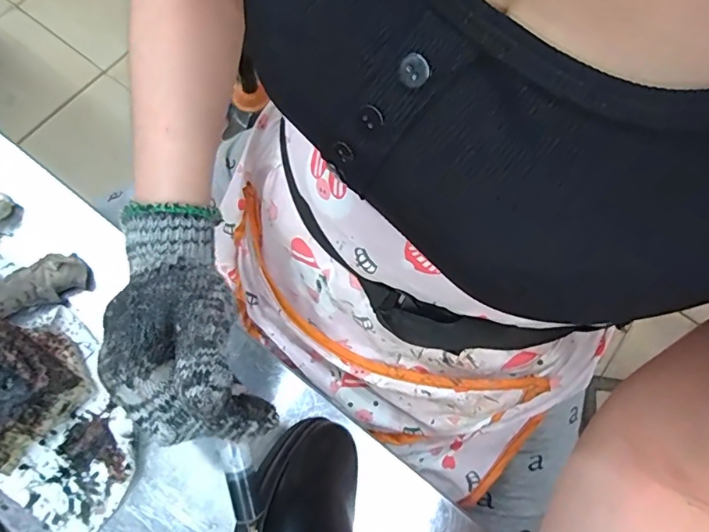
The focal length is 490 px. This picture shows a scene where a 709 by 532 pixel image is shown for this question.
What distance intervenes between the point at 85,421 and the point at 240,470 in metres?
0.19

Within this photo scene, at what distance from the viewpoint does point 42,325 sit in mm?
404

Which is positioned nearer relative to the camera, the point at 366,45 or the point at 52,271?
the point at 366,45

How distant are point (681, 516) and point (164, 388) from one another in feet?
0.87

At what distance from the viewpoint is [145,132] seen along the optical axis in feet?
0.96

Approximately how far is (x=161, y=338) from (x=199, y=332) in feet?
0.08

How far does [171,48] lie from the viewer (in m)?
0.29

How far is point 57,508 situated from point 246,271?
0.774ft

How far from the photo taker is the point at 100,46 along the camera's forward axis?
139.1cm

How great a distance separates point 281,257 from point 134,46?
0.17 metres

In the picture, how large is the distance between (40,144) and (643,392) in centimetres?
147.2

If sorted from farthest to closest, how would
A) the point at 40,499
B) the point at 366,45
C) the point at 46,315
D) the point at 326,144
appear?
the point at 46,315, the point at 40,499, the point at 326,144, the point at 366,45

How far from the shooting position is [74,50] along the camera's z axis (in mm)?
1379

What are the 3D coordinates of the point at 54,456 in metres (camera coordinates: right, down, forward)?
(-0.241, 0.154, 0.382)

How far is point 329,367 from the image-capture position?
0.42 metres

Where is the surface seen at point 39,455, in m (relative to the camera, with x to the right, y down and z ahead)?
(-0.253, 0.153, 0.381)

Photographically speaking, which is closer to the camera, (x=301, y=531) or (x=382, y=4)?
(x=382, y=4)

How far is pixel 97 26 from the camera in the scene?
1.42 m

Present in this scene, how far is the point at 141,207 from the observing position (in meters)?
0.29

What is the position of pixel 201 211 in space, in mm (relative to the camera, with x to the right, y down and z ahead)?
(-95, -34, 298)

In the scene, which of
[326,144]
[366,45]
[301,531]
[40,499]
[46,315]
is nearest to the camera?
[366,45]

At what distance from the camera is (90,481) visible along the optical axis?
1.239ft

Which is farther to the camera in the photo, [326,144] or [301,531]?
[301,531]
